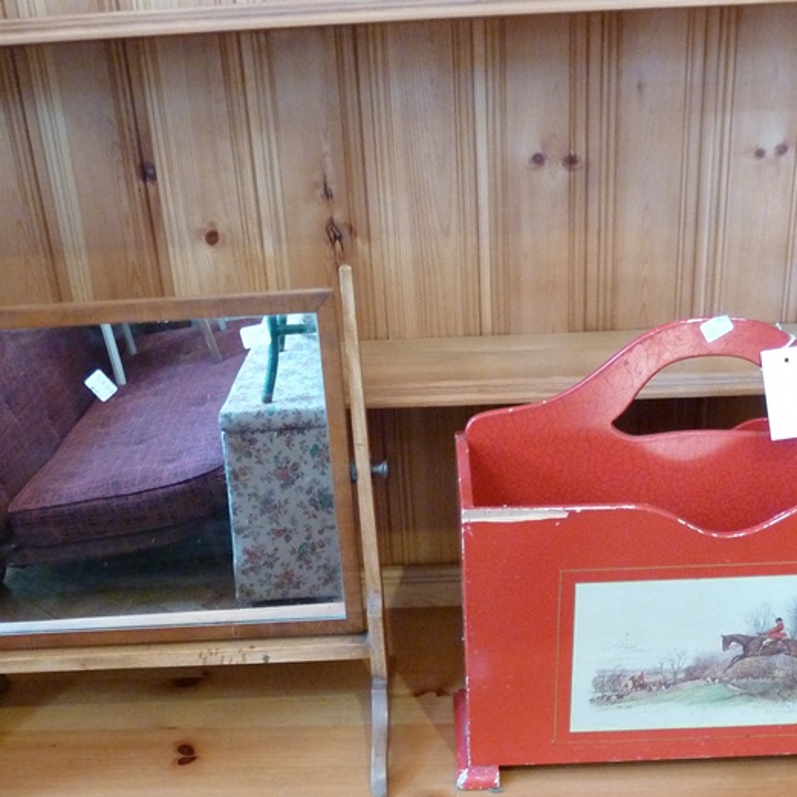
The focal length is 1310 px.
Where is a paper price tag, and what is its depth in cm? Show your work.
Position in the image: (788, 392)
Opposite edges: (783, 348), (794, 436)
Span in the image = √((794 - 783)² + (436 - 348)²) = 89 px
Physical span ≈ 6.6 cm
Depth = focal length · physical span / span in the image = 1310 · 6.6 / 89 = 97.1 cm
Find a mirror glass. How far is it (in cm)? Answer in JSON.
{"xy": [126, 465], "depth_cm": 99.7}
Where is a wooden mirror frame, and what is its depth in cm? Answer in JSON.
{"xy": [107, 647], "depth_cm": 105.6}
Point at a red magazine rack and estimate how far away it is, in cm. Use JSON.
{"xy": [713, 574], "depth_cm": 95.0}
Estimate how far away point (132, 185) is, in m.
1.113
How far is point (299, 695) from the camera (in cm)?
115.4
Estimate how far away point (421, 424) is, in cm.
121.2
